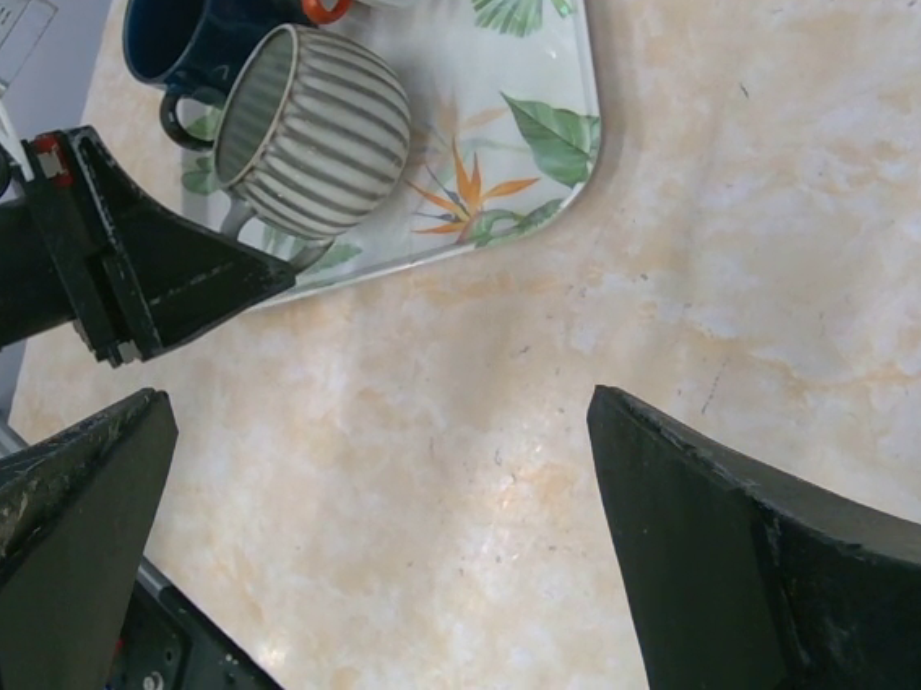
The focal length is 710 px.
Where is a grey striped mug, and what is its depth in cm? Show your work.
Pixel: (314, 133)
Opposite edges: (274, 225), (355, 43)
Size in pixels = sqrt((355 - 274)**2 + (225 - 43)**2) = 199 px
Real size ~ 9.6 cm
Distance = focal length * real size / size in pixels = 710 * 9.6 / 199 = 34.3 cm
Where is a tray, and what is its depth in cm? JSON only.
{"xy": [486, 47], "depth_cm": 36.1}
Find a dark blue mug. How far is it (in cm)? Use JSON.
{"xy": [208, 33], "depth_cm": 37.6}
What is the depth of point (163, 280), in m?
0.308
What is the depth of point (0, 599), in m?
0.084
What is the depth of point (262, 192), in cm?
33.0
